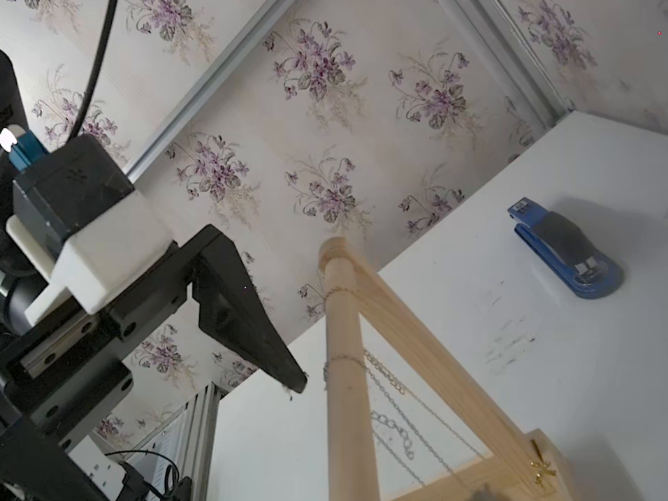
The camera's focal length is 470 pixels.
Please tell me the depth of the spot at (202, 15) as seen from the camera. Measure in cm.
About 68.7 centimeters
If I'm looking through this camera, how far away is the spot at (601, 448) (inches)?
About 15.8 inches
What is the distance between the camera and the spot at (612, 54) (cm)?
About 60.0 centimeters
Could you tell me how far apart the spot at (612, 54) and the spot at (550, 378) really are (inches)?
About 13.8 inches
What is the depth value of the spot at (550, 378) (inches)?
About 18.4 inches
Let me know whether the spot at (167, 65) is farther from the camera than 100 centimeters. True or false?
False
